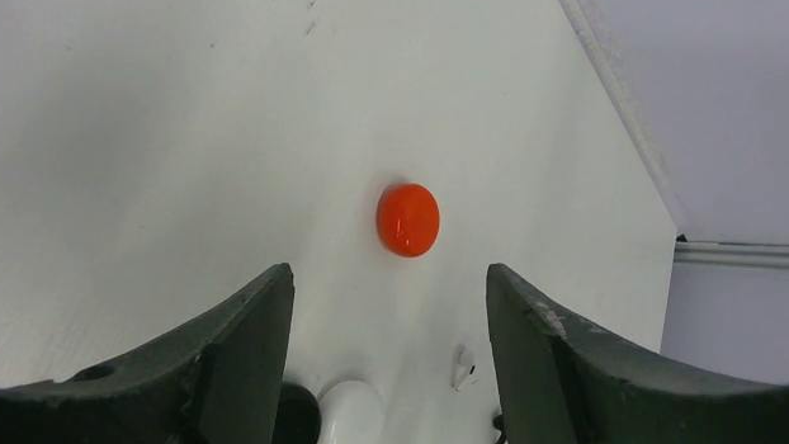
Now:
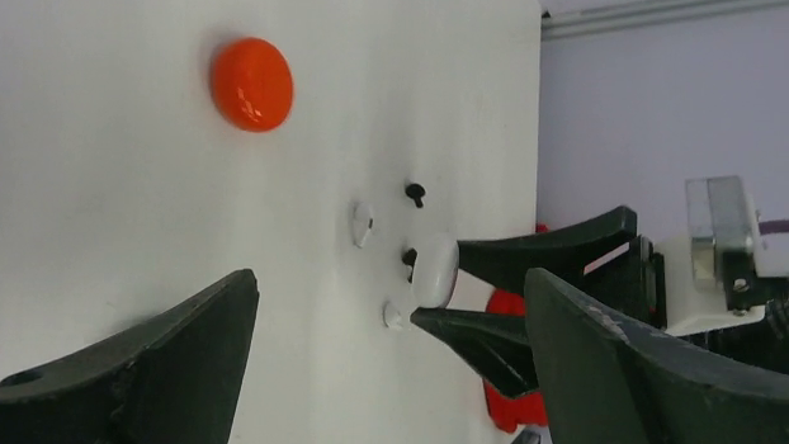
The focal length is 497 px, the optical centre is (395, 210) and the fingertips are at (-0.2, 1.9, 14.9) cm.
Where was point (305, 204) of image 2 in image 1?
[420, 330]
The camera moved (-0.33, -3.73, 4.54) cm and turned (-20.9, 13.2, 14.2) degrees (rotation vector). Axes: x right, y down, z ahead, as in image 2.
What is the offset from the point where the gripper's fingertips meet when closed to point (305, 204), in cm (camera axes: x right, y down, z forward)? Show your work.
Same point in image 1: (420, 330)
Lens distortion: small
With the camera's turn undone = (420, 330) rotated by (20.9, -13.2, -14.2) degrees = (311, 152)
Parallax in y = 152 - 204 = -52 px
Pixels from centre = 152 - 210 = -58 px
Depth = (focal length × move down - pixels from centre × move ahead) / parallax = (497 × (-3.73) - (-58) × 4.54) / (-52) = (-1853.81 - (-263.32)) / (-52) = -1590.49 / (-52) = 30.6 cm
Right of the camera = (x - centre x) × depth / focal length = (305 - 395) × 30.6 / 497 = -5.5 cm
Down from the camera = (y - centre y) × depth / focal length = (204 - 210) × 30.6 / 497 = -0.4 cm
Offset = (right, down, depth) - fingertips = (-5.5, -0.4, 30.6) - (-0.2, 1.9, 14.9) = (-5.3, -2.3, 15.7) cm
Is that point where the fingertips would close? no
